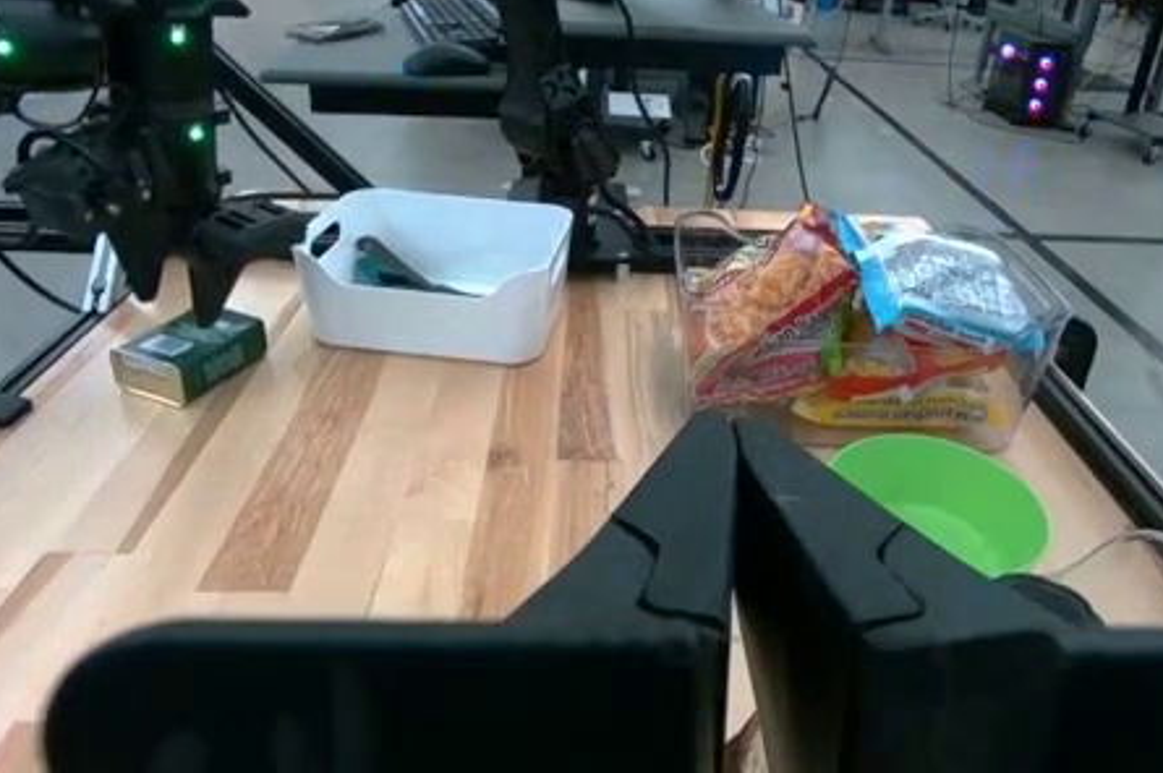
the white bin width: 19.6 cm
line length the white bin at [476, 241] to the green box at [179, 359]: 24.9 cm
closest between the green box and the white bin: the green box
